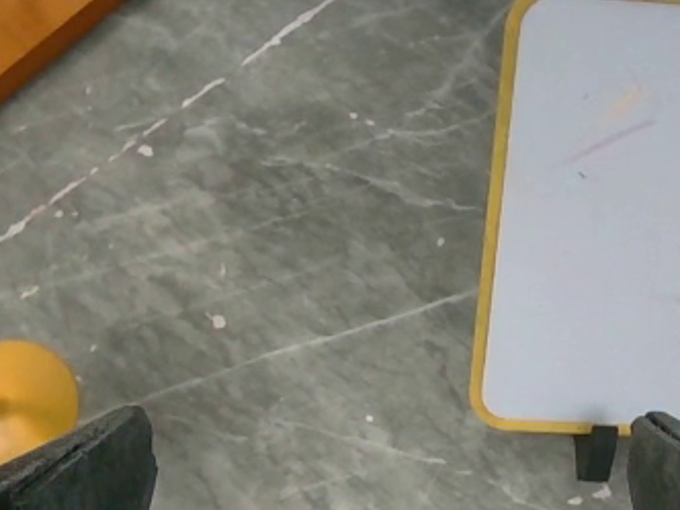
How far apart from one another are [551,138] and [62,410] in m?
0.283

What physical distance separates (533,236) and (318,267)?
13.3cm

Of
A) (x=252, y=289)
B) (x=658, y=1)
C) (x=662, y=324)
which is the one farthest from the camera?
(x=252, y=289)

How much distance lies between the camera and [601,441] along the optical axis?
383 mm

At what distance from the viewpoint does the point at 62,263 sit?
0.461 meters

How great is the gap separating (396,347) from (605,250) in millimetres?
127

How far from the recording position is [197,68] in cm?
49.9

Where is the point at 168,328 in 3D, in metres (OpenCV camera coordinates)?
(-0.092, 0.041, 0.446)

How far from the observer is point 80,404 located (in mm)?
435

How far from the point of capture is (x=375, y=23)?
1.657ft

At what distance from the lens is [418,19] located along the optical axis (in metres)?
0.505

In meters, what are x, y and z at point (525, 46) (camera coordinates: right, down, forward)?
(0.080, -0.089, 0.347)

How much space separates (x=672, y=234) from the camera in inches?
14.38

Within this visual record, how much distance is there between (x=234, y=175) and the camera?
47.5cm

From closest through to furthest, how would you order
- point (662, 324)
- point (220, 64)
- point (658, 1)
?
point (658, 1), point (662, 324), point (220, 64)

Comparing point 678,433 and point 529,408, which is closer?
point 678,433

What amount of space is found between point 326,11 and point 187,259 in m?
0.176

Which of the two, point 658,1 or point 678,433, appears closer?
point 678,433

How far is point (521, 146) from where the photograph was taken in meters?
0.359

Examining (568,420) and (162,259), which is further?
(162,259)

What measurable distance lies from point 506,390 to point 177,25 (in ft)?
0.971

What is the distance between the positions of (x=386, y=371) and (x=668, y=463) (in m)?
0.315

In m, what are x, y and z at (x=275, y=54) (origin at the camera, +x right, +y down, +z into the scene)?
(-0.037, -0.119, 0.500)
